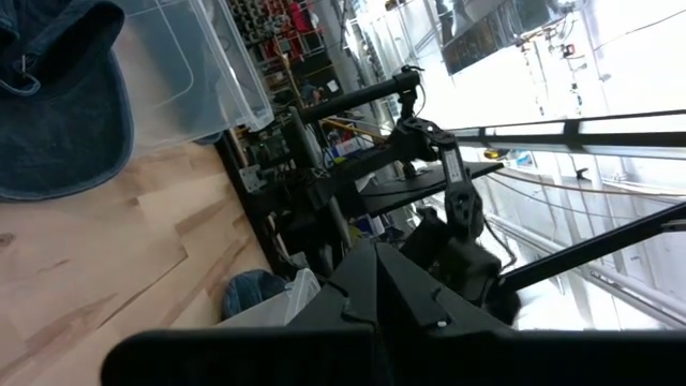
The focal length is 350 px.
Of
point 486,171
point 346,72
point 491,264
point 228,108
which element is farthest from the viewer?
point 346,72

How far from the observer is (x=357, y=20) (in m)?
4.902

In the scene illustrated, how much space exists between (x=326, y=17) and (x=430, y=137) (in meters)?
4.842

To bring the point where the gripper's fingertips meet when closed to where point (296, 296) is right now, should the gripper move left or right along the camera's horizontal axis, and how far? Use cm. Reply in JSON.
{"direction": "left", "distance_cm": 4.8}

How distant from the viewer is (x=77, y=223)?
278 mm

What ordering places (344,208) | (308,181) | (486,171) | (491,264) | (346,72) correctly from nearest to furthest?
(491,264) → (308,181) → (486,171) → (344,208) → (346,72)

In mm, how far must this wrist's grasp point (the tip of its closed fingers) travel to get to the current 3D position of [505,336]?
73

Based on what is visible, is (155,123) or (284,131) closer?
(155,123)

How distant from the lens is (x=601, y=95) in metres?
2.998

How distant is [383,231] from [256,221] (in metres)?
0.929

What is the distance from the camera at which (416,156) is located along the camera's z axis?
72.9 cm

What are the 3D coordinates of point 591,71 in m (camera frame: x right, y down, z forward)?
(2.168, -1.106, 3.034)

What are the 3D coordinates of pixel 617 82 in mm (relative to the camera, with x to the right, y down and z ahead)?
(2254, -947, 2843)

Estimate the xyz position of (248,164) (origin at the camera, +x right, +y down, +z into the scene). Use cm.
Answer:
(-21.6, -7.0, 76.7)

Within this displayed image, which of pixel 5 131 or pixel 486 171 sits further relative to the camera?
pixel 486 171

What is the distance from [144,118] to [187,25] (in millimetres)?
107

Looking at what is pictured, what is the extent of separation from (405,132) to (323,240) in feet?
1.654

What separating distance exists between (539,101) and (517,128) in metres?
0.898

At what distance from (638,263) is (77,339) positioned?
14.356ft

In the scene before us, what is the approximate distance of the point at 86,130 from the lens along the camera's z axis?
286mm

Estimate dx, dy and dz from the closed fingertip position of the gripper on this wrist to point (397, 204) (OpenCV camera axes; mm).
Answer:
(143, 5, 930)

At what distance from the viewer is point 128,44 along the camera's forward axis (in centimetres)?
31.1

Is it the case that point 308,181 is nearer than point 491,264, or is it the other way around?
point 491,264

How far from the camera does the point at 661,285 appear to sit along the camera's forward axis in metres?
3.165

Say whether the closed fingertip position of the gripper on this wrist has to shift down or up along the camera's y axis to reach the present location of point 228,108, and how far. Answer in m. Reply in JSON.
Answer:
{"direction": "up", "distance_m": 0.108}

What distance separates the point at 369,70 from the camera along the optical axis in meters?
4.972

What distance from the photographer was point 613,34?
2.790 m
